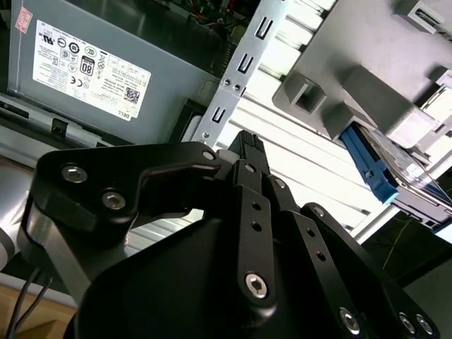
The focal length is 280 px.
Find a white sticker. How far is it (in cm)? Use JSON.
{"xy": [69, 65], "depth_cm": 19.2}
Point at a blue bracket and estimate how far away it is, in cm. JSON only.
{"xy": [371, 169], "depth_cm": 25.8}
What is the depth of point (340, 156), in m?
0.396
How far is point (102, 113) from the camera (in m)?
0.209
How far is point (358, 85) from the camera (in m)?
0.303
